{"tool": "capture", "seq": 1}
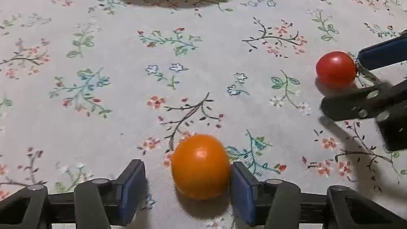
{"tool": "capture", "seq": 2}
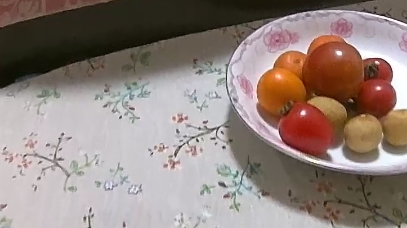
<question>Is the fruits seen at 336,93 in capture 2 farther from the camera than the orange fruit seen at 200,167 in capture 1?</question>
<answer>Yep.</answer>
